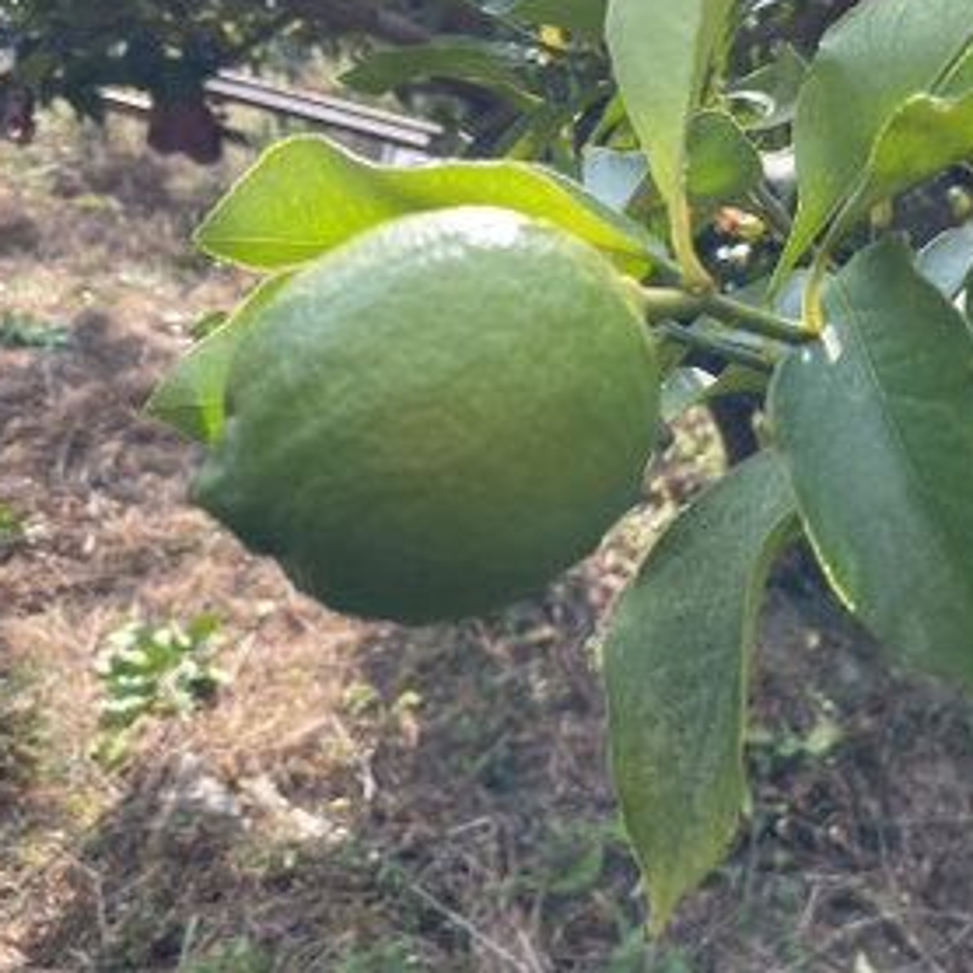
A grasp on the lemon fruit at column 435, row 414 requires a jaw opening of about 6 cm.
